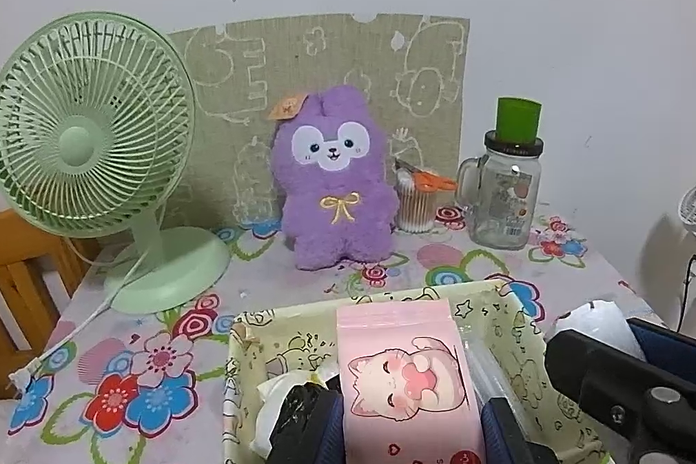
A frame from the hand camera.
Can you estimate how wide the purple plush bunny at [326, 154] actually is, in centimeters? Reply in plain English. The estimated width of the purple plush bunny at [326, 154] is 12.1 cm.
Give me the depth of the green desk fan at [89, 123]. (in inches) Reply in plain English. From where the picture was taken, the green desk fan at [89, 123] is about 9.7 in away.
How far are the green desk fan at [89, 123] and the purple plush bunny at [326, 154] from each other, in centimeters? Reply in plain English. The purple plush bunny at [326, 154] lies at a distance from the green desk fan at [89, 123] of about 26.3 cm.
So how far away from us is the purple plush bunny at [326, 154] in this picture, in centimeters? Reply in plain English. The range from the camera to the purple plush bunny at [326, 154] is 45.1 cm.
